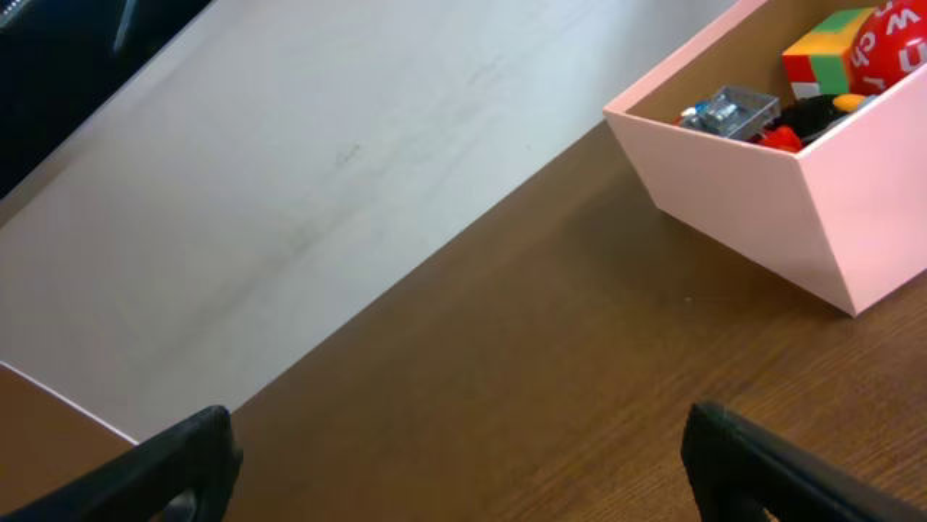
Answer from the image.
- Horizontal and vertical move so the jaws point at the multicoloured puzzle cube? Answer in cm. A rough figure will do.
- 25 centimeters right, 6 centimeters up
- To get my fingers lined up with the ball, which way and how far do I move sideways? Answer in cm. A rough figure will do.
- 25 centimeters right
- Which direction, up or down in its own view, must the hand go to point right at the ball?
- Up
